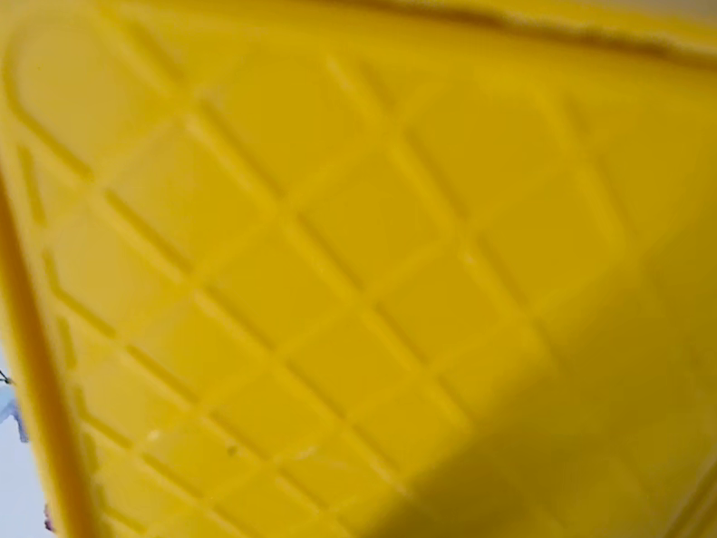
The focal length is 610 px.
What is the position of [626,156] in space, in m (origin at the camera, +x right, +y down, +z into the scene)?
(0.019, -0.007, 0.045)

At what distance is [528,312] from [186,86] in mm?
31

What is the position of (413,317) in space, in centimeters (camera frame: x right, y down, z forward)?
(0.5, 0.4, 5.2)

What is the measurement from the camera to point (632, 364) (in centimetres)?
5.5

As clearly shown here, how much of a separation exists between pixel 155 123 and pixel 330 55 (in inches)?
0.51

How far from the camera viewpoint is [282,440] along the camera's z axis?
0.059 metres

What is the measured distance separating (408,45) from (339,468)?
0.124ft

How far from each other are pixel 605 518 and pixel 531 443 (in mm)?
16

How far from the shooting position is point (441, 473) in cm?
6.1

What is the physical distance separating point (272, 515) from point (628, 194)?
46 mm

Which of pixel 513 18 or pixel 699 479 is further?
pixel 699 479

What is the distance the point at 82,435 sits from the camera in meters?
0.058

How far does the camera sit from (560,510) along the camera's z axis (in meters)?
0.065

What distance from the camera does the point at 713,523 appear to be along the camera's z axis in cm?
6.6

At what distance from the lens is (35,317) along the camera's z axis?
0.051 meters

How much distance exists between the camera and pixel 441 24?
4.2cm

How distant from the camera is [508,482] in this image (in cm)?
6.2

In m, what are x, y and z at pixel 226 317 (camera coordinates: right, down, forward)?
(-0.011, 0.004, 0.051)
